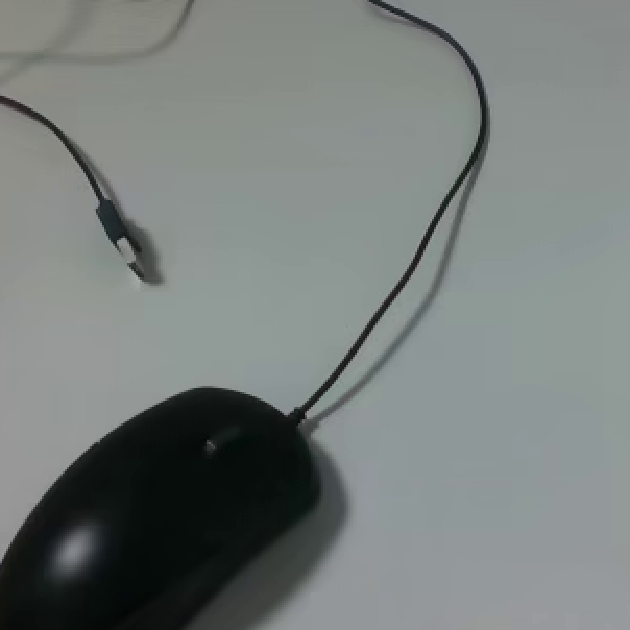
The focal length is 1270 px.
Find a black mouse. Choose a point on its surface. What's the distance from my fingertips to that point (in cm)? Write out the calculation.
Where the fingertips would meet: pixel (408, 610), depth ≈ 12.0 cm
Black mouse: pixel (184, 491), depth ≈ 37.7 cm
Forward = object depth - fingertip depth = 37.7 - 12.0 = 25.7 cm
Right of the fingertips ≈ -6.1 cm
Down from the fingertips ≈ 2.9 cm
Total distance = sqrt(forward^2 + right^2 + down^2) = sqrt(25.7^2 + (-6.1)^2 + 2.9^2) = 26.6 cm
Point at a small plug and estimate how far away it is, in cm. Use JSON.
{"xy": [111, 217], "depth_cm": 47.7}
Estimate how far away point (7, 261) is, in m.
0.485
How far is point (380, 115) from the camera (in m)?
0.527
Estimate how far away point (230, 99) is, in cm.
53.7
